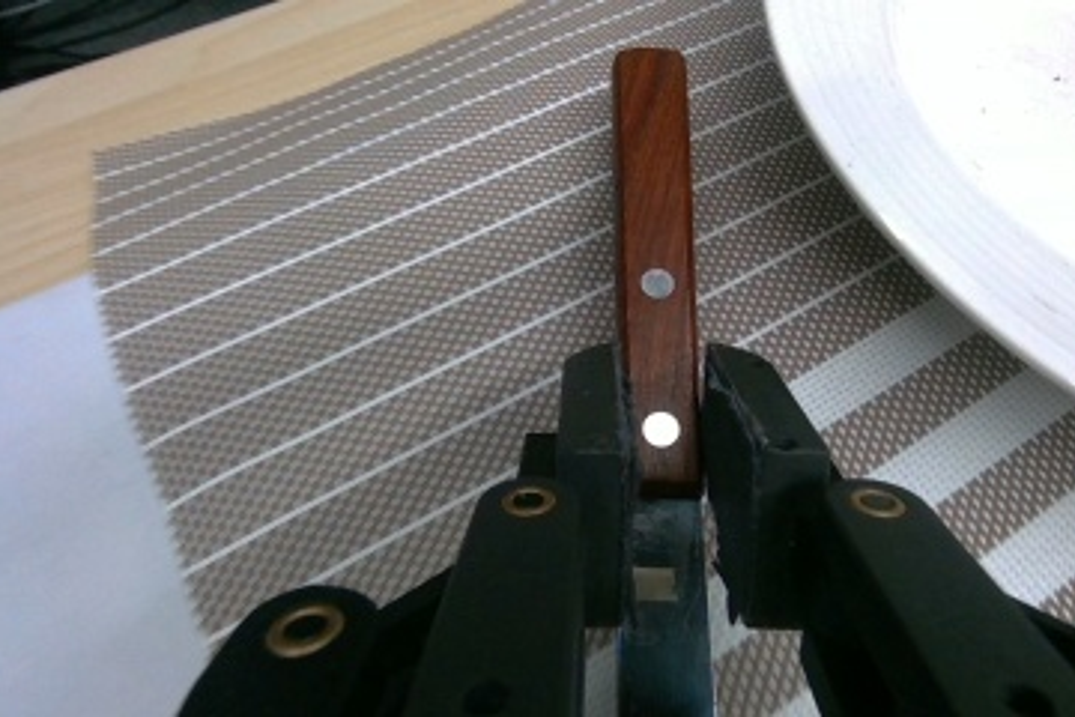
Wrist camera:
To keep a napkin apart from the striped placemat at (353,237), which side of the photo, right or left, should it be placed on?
right

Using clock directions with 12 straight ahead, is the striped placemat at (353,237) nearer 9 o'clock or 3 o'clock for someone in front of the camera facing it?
3 o'clock

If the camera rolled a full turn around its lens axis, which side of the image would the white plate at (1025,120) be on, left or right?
right

